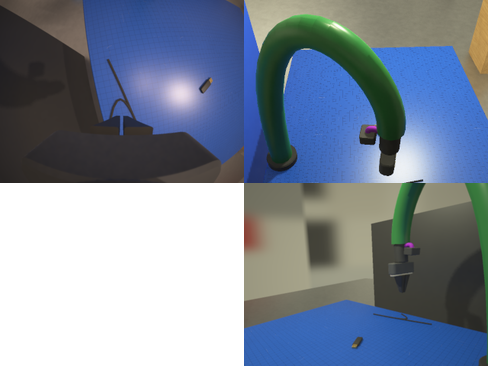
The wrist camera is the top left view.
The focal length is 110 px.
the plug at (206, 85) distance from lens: 0.216 meters
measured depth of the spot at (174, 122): 0.232 meters
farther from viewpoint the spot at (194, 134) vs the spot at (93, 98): the spot at (93, 98)
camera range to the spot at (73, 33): 0.892 meters
